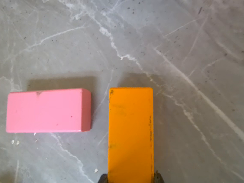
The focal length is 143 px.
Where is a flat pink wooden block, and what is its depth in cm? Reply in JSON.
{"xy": [47, 109], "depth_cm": 10.4}
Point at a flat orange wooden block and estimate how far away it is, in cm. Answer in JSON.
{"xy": [130, 126], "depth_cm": 8.4}
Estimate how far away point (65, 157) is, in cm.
11.4
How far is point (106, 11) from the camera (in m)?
0.12
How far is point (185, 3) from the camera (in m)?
0.11
